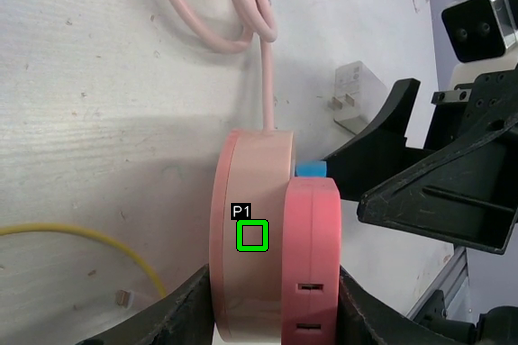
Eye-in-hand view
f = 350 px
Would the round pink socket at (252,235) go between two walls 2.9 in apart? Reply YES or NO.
YES

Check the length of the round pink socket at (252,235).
3.3 in

